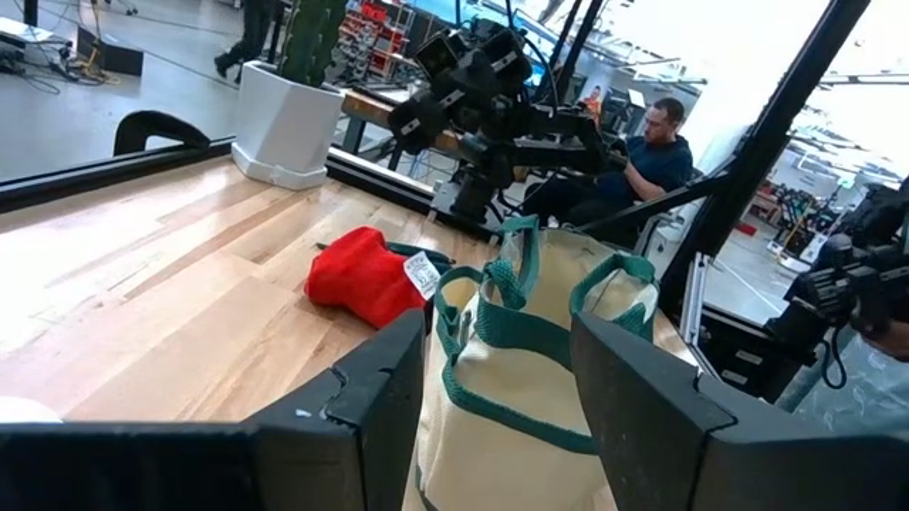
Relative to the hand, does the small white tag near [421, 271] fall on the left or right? That's left.
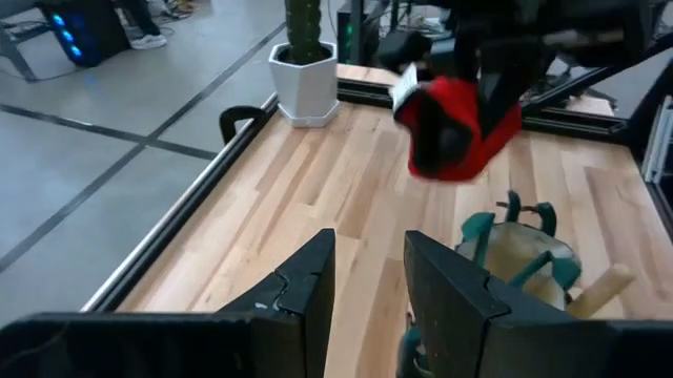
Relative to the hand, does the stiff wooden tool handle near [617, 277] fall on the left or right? That's right.
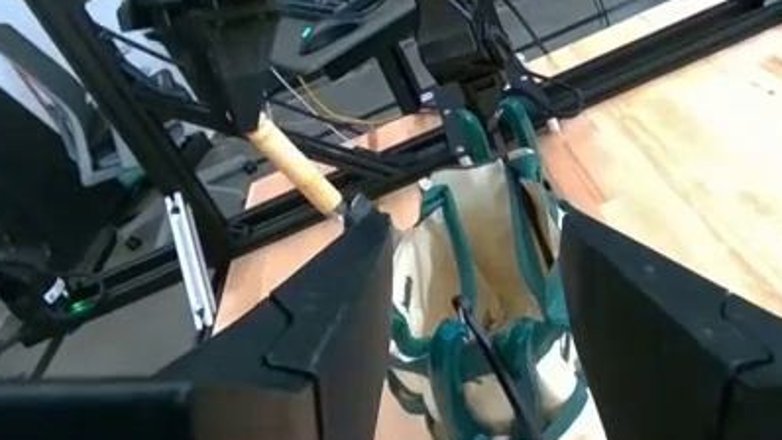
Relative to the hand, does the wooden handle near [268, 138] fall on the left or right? That's left.
